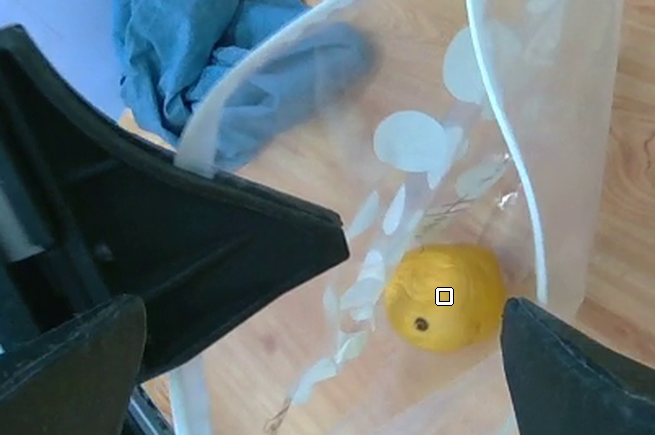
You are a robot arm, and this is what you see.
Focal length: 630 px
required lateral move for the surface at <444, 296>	right
